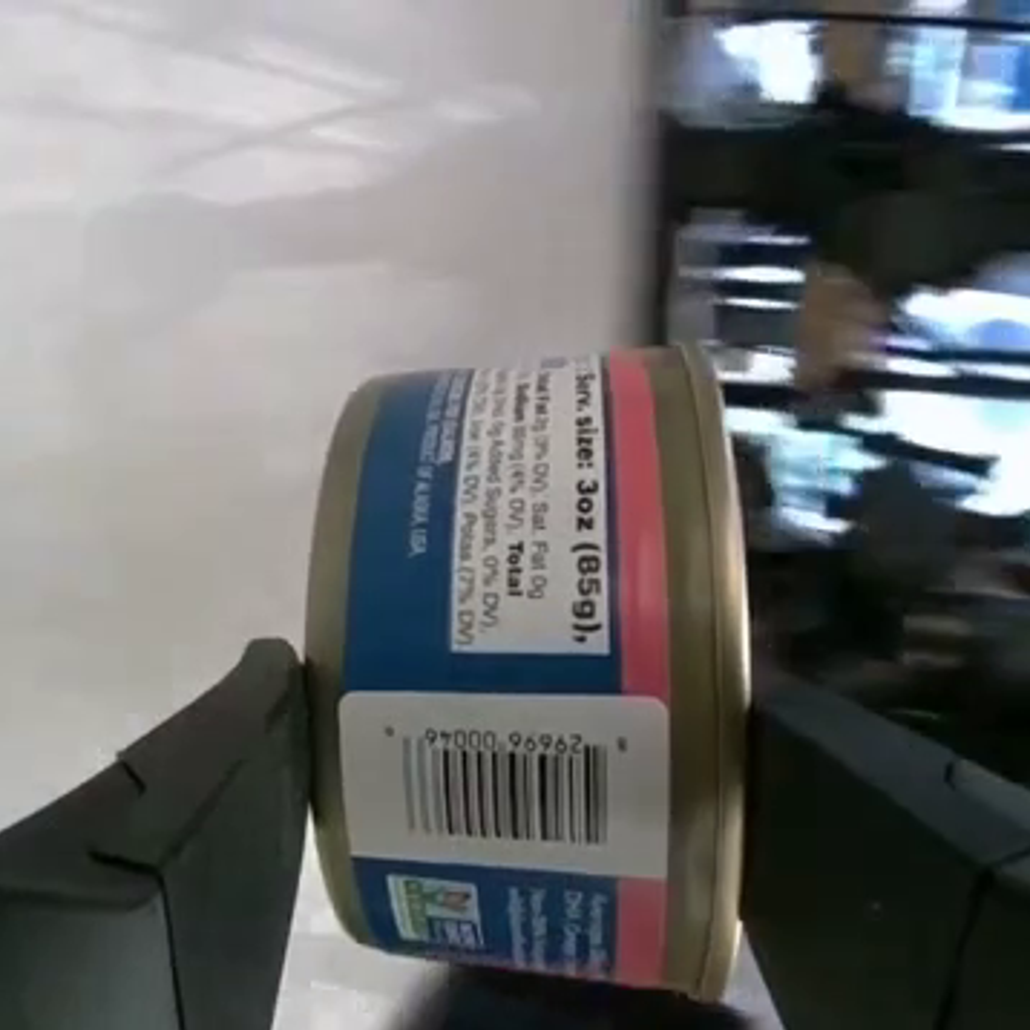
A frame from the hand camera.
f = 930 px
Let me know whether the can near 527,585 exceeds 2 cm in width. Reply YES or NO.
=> YES.
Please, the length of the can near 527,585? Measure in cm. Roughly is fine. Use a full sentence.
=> Measured end to end, the can near 527,585 is approximately 6 cm.
